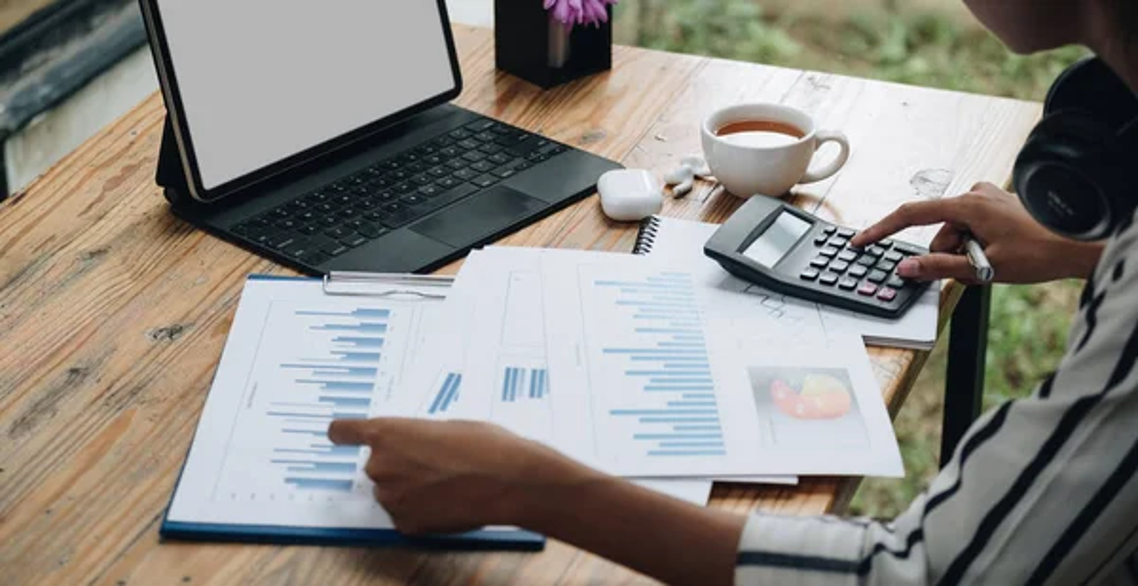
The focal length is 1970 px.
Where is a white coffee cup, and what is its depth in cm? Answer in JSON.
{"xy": [769, 150], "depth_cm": 155.7}
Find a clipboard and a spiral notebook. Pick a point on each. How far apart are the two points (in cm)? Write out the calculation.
Clipboard: at (243, 399), depth ≈ 134.0 cm
Spiral notebook: at (780, 304), depth ≈ 144.7 cm
Difference in the image plane ≈ 38.2 cm
Depth difference = 144.7 - 134.0 = 10.7 cm
Total distance = √(difference in the image plane² + depth difference²) = √(38.2² + 10.7²) = 39.7 cm
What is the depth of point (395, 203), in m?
1.57
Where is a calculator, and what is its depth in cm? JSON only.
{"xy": [814, 260], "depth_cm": 148.0}
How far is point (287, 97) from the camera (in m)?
1.59
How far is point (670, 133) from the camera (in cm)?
170.0
